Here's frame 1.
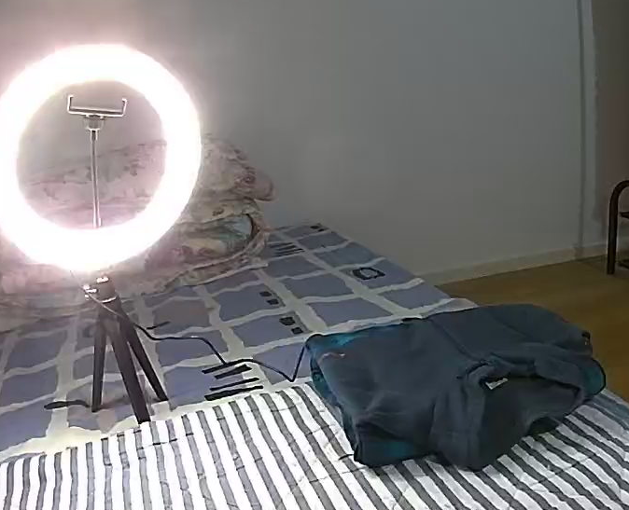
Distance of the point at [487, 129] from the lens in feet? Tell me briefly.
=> The depth of the point at [487, 129] is 6.8 ft.
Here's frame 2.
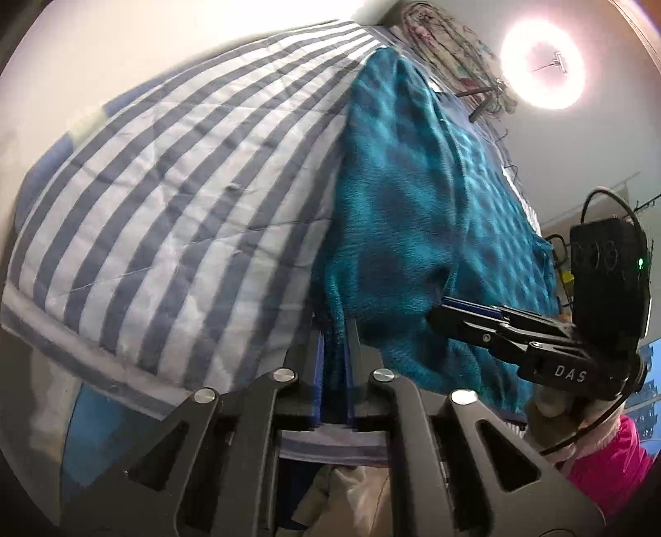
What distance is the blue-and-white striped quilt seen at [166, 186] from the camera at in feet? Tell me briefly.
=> The blue-and-white striped quilt seen at [166, 186] is at a depth of 0.3 ft.
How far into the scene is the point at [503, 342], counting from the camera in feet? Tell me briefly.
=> The point at [503, 342] lies at roughly 0.4 ft from the camera.
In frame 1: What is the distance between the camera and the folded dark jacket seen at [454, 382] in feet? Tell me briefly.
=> Looking through the camera, the folded dark jacket seen at [454, 382] is about 1.9 ft away.
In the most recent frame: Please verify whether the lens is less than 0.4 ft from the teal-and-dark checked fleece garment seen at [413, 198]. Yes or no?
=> no
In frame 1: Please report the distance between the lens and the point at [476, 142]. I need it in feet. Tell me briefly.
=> The point at [476, 142] appears at a camera distance of 6.8 ft.
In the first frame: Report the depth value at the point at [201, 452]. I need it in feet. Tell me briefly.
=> The range from the camera to the point at [201, 452] is 2.0 ft.
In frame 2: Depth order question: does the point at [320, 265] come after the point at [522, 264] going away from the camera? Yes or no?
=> no
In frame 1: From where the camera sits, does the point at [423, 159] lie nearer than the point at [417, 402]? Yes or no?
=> no
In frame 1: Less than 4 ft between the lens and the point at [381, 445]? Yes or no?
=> yes
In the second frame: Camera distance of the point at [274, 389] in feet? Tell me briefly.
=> Along the camera's viewing axis, the point at [274, 389] is 0.2 ft out.
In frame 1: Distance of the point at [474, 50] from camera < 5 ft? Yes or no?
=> no
